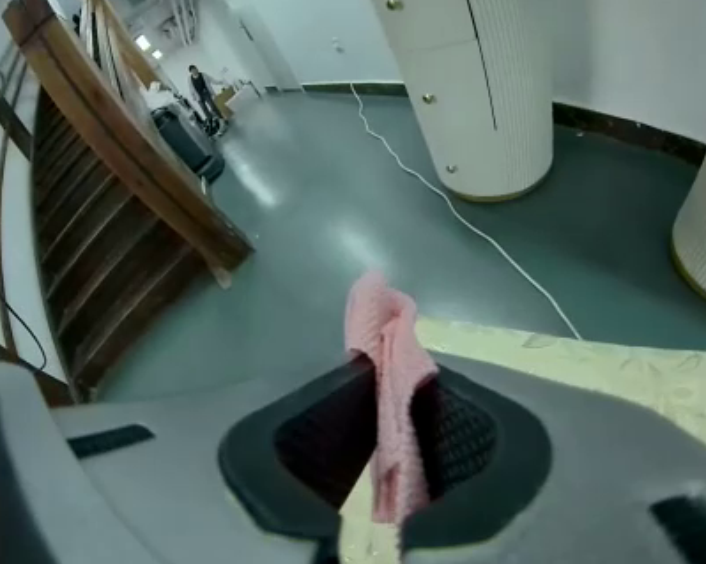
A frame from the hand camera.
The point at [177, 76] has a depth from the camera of 446 cm.
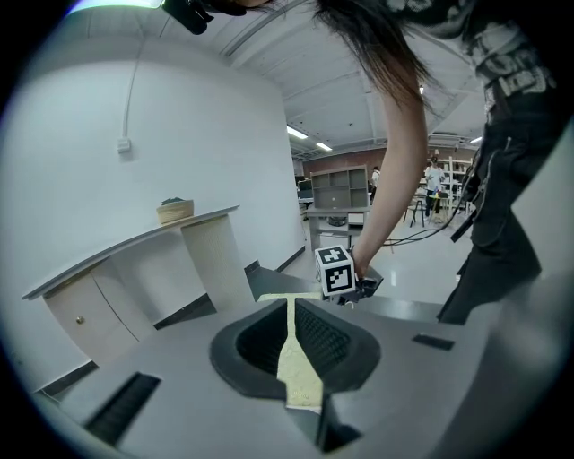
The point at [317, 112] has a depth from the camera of 248 cm.
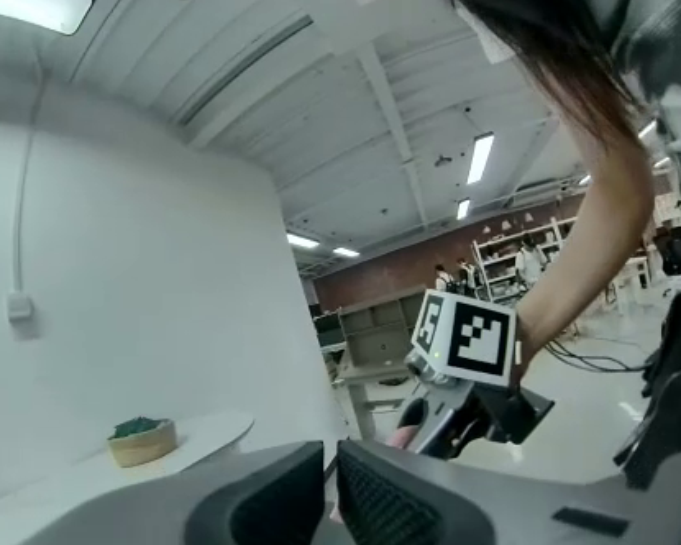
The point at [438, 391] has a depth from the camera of 20 cm.
